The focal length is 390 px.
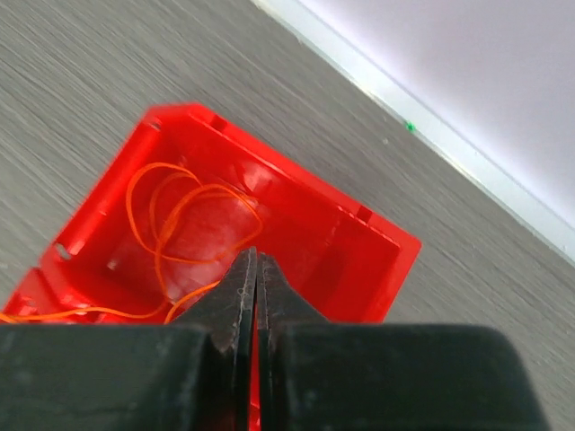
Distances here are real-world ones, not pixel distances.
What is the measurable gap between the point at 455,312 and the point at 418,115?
152 mm

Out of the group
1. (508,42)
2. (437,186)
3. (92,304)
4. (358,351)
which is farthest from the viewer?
(437,186)

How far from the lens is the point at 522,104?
0.27m

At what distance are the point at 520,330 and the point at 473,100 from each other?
17.2 cm

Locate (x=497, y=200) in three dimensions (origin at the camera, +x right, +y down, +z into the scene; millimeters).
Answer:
(162, -11, 309)

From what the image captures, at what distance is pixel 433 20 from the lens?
0.26 metres

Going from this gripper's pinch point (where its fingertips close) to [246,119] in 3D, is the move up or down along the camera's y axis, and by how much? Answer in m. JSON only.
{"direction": "up", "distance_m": 0.088}

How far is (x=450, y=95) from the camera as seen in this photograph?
29.8cm

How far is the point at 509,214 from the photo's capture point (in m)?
0.31

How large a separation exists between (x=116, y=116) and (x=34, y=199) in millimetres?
80

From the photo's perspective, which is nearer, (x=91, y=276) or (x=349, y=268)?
(x=91, y=276)

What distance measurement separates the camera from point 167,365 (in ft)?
0.10

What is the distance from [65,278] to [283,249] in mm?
138

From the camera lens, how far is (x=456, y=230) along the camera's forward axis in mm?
299

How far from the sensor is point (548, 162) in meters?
0.29

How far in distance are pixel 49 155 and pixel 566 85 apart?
1.085ft

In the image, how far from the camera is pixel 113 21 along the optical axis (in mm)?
282

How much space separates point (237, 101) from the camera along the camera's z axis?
28.8cm

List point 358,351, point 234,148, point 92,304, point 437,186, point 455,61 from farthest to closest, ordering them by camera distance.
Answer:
point 437,186 > point 455,61 > point 234,148 > point 92,304 > point 358,351

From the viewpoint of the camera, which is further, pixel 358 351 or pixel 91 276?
pixel 91 276

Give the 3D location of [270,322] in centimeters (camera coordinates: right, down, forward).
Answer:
(-0.4, 2.2, 8.0)

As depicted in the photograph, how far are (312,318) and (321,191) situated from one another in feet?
0.42

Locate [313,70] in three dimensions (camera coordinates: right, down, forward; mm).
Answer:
(19, -112, 302)

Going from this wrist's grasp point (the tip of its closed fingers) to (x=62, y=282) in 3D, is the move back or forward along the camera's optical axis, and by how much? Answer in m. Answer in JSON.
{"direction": "forward", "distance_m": 0.037}

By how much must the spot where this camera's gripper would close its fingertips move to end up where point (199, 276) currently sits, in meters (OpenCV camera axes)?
(-0.048, 0.024, 0.112)

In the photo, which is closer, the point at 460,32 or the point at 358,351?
the point at 358,351

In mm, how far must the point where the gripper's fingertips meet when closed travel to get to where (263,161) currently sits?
70
